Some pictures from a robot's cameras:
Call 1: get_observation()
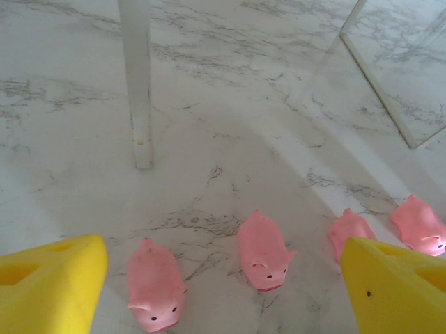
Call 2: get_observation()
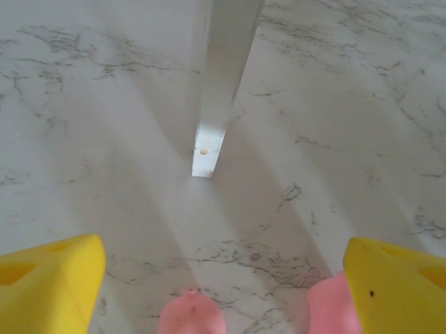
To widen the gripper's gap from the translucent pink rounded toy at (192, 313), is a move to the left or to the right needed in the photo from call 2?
right
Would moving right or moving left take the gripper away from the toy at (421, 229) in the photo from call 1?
left
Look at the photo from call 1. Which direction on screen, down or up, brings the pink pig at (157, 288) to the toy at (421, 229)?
up
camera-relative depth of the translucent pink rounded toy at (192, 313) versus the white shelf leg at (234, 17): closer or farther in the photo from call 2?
farther
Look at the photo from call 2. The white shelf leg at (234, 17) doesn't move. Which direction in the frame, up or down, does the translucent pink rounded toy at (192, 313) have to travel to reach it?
up
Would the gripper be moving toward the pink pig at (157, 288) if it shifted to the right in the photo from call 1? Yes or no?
No.
